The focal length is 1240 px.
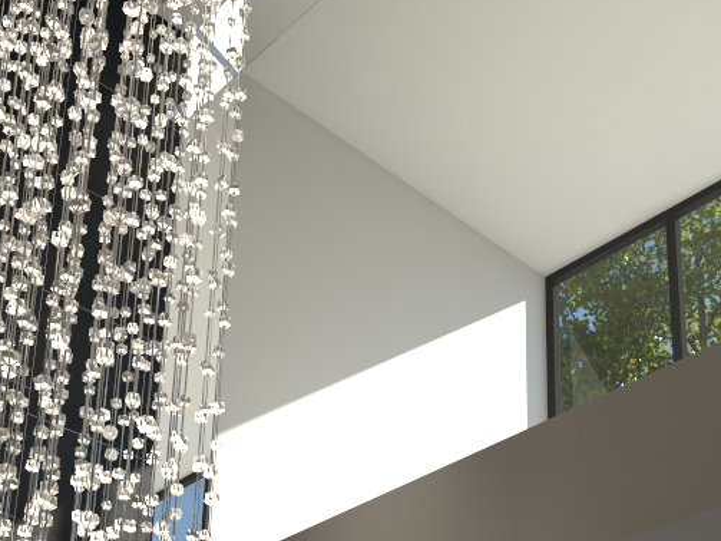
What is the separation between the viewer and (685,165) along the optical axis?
7.06 m

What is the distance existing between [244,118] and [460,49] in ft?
3.55

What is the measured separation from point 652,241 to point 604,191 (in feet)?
1.36

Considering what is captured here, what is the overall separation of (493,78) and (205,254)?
68.1 inches

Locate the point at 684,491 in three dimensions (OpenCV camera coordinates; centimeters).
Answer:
(91, 59, 344)

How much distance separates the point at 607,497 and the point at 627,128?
139 inches

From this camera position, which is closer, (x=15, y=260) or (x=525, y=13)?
(x=15, y=260)

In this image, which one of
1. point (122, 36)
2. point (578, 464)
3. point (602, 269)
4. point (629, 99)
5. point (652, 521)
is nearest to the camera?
point (652, 521)

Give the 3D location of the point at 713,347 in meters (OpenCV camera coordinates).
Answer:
(1.00, 0.21, 3.60)

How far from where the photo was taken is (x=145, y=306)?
374 cm

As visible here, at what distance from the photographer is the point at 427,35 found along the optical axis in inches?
253

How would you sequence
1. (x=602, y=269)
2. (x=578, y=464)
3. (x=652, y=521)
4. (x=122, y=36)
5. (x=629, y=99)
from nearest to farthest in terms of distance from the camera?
(x=652, y=521) → (x=578, y=464) → (x=122, y=36) → (x=629, y=99) → (x=602, y=269)

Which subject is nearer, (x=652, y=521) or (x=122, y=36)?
(x=652, y=521)

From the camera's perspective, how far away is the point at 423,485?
14.1ft

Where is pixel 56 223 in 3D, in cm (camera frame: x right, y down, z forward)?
(-124, -17, 543)

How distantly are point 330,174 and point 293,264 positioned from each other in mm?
683

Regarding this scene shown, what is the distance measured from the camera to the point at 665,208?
289 inches

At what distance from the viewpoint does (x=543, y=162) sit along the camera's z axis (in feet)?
23.3

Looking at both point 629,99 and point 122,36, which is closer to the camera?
point 122,36

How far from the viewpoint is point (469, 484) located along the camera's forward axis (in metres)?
4.12

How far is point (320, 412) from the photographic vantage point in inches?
237

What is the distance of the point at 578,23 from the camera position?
634 centimetres

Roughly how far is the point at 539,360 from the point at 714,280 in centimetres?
114
